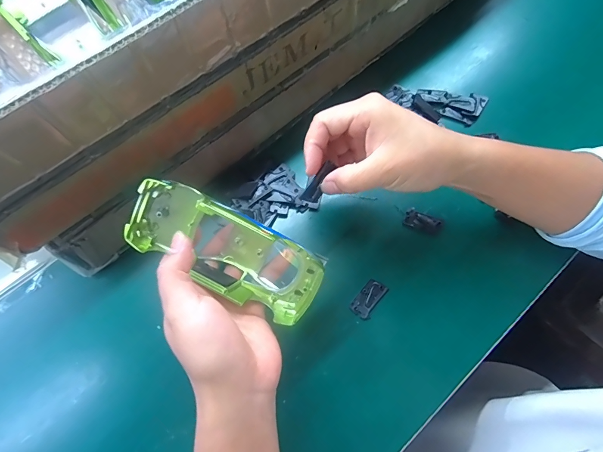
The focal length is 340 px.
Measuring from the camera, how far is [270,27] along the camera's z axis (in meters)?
0.245

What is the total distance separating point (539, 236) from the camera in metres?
0.293

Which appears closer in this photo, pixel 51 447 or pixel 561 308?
pixel 51 447

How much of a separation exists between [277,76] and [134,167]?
13.6cm

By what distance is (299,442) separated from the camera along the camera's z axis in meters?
0.248

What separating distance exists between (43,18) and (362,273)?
307mm

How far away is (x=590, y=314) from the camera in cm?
41.6

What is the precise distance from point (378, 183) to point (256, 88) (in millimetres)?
133

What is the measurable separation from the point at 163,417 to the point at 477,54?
0.473m

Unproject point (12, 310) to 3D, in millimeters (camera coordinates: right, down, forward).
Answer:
(-242, 71, 288)

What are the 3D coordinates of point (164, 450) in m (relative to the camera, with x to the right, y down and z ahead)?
(-0.100, 0.165, 0.253)

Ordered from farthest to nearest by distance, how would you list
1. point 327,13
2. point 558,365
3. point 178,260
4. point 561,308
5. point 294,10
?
point 558,365 > point 561,308 > point 327,13 > point 294,10 > point 178,260

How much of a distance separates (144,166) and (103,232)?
0.068 m

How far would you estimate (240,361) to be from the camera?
0.626 ft

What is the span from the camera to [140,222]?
0.241 metres

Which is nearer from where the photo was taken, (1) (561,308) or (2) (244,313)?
(2) (244,313)

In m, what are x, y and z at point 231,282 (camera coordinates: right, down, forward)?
(-0.050, 0.040, 0.245)

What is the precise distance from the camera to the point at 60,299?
0.967ft

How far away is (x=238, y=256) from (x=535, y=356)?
541mm

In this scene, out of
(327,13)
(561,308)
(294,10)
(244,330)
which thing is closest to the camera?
(244,330)

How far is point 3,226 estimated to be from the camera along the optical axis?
21.8 cm

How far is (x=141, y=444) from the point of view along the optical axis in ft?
0.834

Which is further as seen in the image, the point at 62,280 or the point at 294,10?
the point at 62,280
